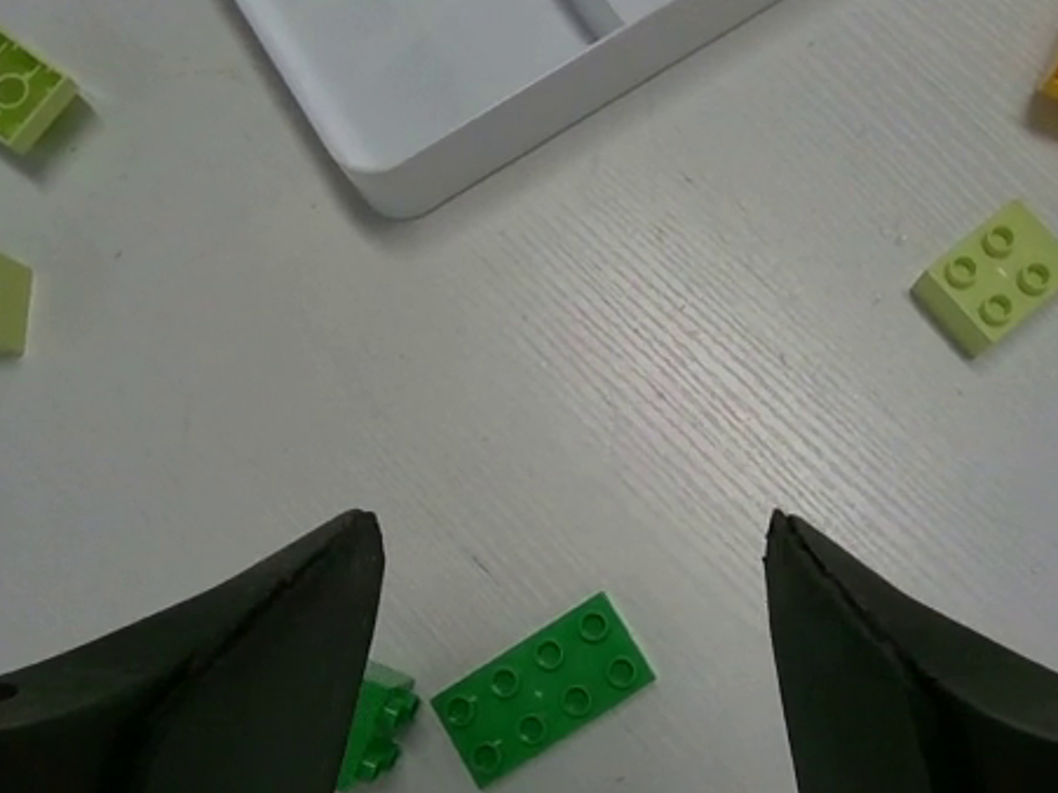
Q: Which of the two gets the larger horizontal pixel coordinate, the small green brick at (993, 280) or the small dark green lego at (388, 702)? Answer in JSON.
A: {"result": "the small green brick"}
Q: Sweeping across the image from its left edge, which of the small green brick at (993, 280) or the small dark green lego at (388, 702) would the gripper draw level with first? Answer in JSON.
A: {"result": "the small dark green lego"}
